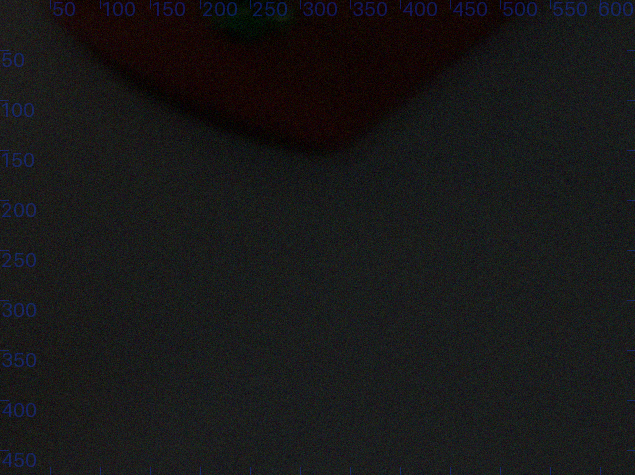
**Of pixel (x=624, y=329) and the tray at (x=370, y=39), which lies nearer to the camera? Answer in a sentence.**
Of pixel (x=624, y=329) and the tray at (x=370, y=39), the lower depth value goes to pixel (x=624, y=329).

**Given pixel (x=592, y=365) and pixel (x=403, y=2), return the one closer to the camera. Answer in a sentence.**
When pixel (x=592, y=365) and pixel (x=403, y=2) are compared by distance to the camera, the closer is pixel (x=592, y=365).

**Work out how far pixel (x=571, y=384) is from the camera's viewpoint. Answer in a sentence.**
Measured from the camera, pixel (x=571, y=384) is 48.1 cm away.

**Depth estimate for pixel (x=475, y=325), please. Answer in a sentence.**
The camera is separated from pixel (x=475, y=325) by 50.8 cm.

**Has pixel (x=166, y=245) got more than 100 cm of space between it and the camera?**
No

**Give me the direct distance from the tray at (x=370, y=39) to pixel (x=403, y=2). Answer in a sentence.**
In the real scene, the tray at (x=370, y=39) and pixel (x=403, y=2) are separated by 4.4 cm, point to point.

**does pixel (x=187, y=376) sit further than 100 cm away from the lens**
No

